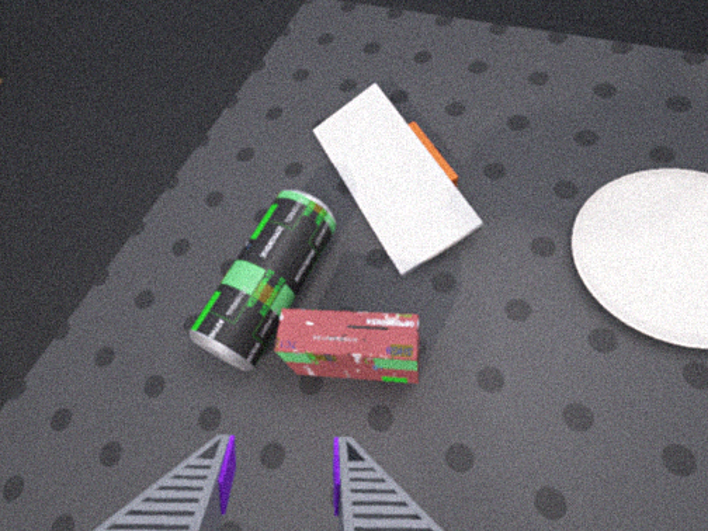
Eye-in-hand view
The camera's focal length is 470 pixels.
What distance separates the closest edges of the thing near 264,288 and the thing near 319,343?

0.013 metres

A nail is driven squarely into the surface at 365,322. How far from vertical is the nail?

0°

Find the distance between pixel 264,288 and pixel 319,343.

0.063 metres

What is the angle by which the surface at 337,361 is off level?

90°

